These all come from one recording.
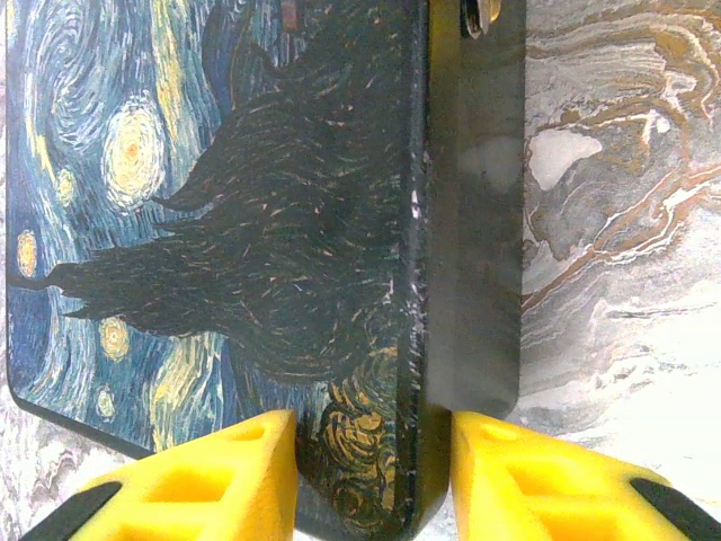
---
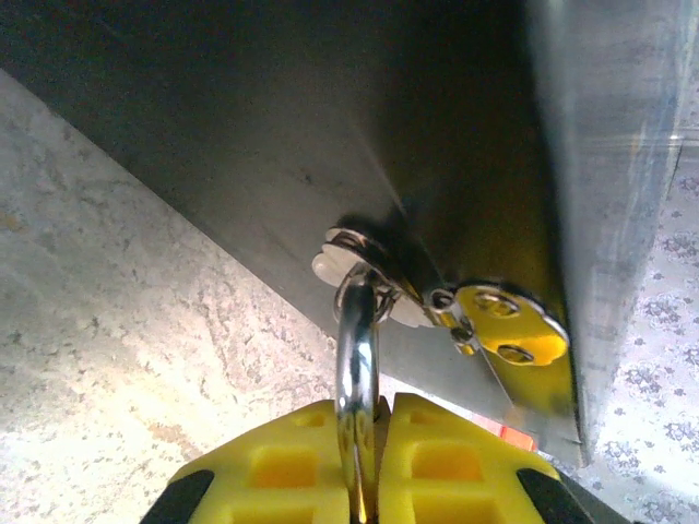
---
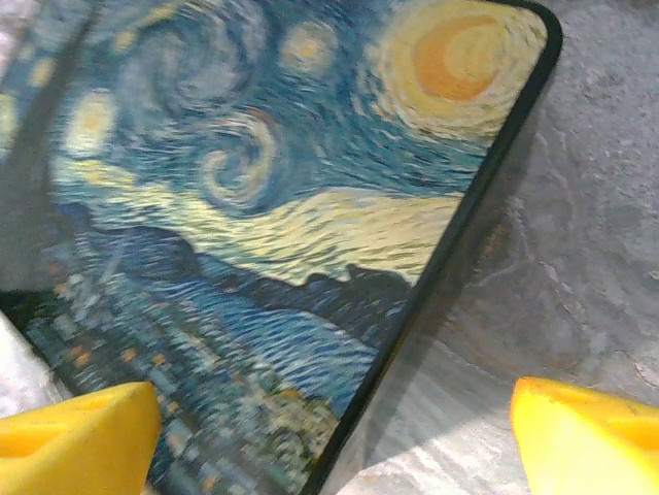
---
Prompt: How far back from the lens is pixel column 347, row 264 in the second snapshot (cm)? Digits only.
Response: 7.3

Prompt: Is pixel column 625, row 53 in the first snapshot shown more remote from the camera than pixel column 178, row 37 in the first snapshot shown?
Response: yep

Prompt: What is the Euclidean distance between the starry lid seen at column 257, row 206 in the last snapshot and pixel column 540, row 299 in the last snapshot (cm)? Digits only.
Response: 12.3

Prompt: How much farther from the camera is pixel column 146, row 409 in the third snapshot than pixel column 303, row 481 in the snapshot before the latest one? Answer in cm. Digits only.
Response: 2.2

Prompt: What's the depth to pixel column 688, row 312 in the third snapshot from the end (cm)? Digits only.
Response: 12.5

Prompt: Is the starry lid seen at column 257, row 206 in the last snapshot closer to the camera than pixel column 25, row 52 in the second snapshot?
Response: nope

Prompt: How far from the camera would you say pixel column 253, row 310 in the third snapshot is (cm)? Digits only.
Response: 12.0

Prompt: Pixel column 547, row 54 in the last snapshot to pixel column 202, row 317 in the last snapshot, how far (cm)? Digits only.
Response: 12.2

